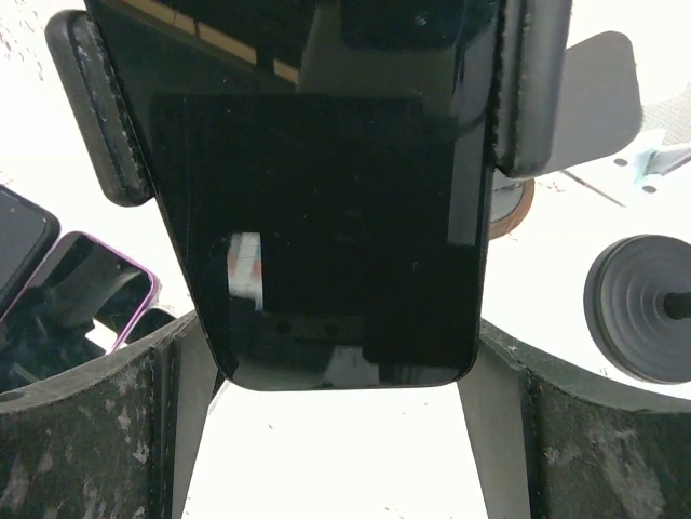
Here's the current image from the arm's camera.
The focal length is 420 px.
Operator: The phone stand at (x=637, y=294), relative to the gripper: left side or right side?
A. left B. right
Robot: B
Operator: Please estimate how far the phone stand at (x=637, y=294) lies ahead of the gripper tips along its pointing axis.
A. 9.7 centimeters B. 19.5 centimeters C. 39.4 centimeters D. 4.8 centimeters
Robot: A
